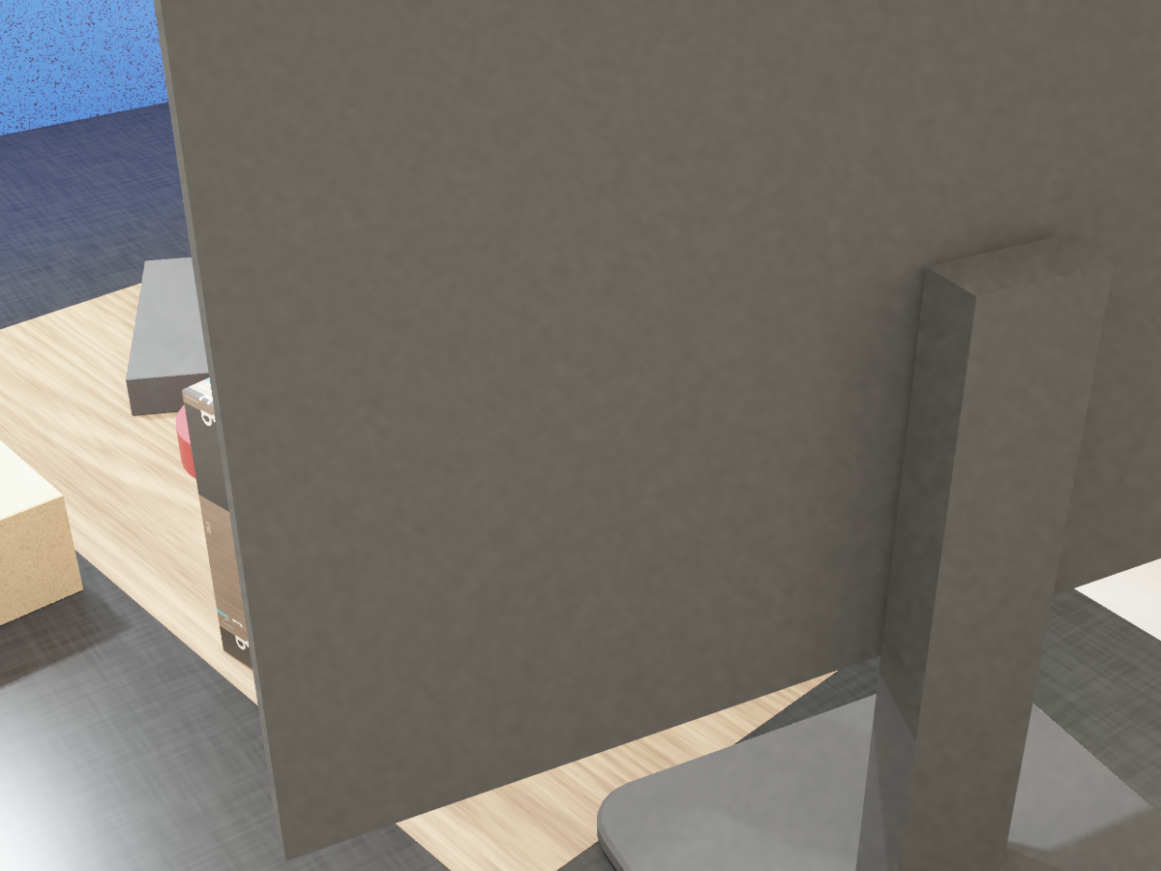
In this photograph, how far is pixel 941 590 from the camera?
0.526 meters

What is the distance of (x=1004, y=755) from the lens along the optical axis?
589 mm

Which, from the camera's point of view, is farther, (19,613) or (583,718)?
(19,613)

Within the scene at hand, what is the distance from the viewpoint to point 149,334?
1.014 m

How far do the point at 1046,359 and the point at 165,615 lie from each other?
487 millimetres

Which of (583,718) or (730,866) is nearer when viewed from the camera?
(583,718)

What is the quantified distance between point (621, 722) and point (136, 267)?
2.544 feet

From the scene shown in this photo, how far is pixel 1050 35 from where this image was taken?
469 millimetres

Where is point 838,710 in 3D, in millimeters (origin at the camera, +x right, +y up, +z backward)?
(120, -128, -711)

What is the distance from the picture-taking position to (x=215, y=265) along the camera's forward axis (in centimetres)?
38.1

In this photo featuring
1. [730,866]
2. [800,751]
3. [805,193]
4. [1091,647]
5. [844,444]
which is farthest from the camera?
[1091,647]

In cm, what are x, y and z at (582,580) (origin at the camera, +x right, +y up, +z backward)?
(0.1, -4.6, -48.5)

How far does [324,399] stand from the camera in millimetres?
413

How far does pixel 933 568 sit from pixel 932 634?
1.05 inches

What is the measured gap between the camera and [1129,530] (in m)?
0.604

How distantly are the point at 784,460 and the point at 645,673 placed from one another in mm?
87

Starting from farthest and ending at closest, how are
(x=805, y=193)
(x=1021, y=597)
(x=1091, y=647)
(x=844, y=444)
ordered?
1. (x=1091, y=647)
2. (x=1021, y=597)
3. (x=844, y=444)
4. (x=805, y=193)

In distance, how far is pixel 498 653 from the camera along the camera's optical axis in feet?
1.587

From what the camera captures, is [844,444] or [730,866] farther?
[730,866]

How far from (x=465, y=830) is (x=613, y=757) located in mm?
79

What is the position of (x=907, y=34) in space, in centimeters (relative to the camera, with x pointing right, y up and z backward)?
(9.5, 11.6, -44.4)

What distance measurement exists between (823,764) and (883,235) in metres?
0.292

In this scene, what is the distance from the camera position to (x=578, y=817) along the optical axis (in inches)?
26.27
